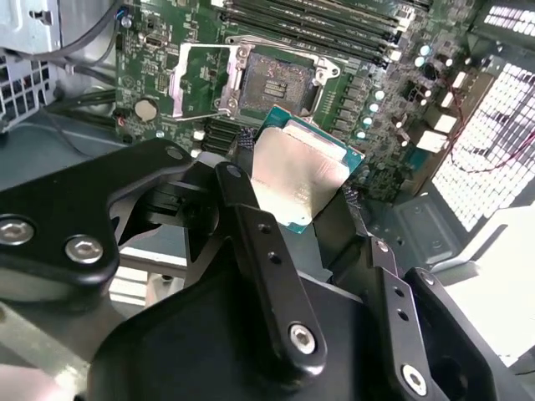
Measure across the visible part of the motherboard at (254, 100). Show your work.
Real size: about 29.7 cm
Edges: (117, 100), (435, 100)
Apparent size = 435 - 117 = 318 px
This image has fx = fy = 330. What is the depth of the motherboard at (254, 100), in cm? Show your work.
Depth = focal length * real size / apparent size = 330 * 29.7 / 318 = 30.8 cm
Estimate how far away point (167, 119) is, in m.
0.323
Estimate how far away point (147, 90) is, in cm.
30.7
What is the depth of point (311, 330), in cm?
6.4
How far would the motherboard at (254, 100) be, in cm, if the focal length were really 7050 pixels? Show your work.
Depth = focal length * real size / apparent size = 7050 * 29.7 / 318 = 658.4 cm
